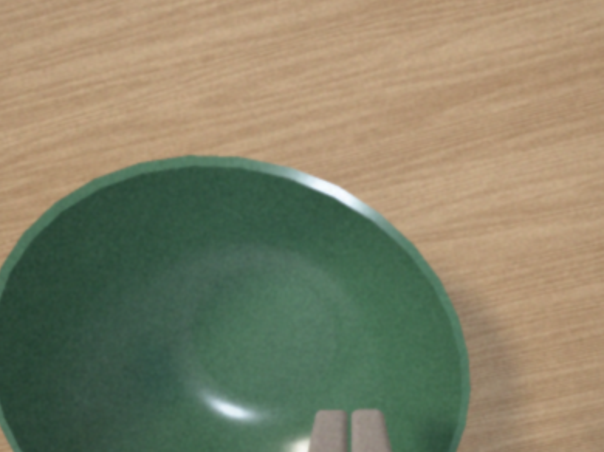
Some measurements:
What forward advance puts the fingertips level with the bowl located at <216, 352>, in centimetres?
7.8 cm
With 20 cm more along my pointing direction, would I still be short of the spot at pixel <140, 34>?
nope
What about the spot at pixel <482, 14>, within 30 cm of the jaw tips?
yep
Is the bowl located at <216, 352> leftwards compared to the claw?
yep
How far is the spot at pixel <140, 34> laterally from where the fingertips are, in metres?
0.081 m to the left
